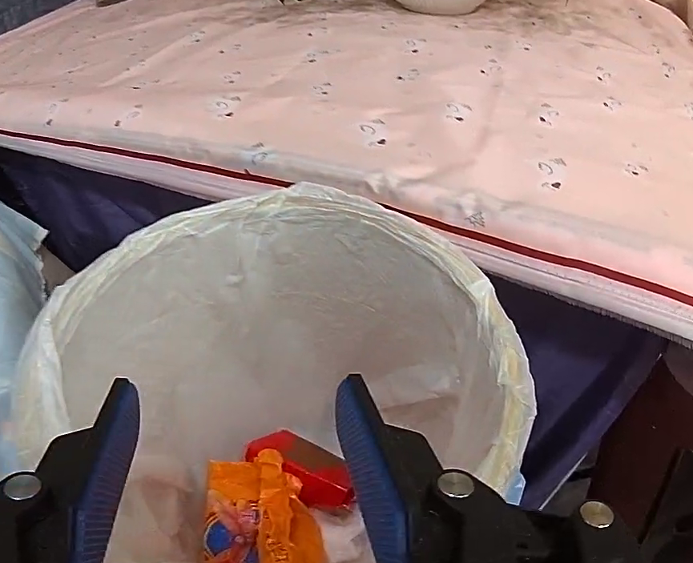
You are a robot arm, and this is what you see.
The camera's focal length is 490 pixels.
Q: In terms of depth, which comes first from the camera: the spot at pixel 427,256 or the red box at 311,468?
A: spot at pixel 427,256
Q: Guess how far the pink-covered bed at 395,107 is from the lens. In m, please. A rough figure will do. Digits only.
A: 0.36
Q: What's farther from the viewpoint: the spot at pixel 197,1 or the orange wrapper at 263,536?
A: spot at pixel 197,1
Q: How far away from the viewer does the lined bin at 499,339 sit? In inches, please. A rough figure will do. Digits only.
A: 9
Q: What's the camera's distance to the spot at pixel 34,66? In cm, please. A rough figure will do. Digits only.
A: 59
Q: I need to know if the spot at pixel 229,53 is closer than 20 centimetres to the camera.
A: Nope.
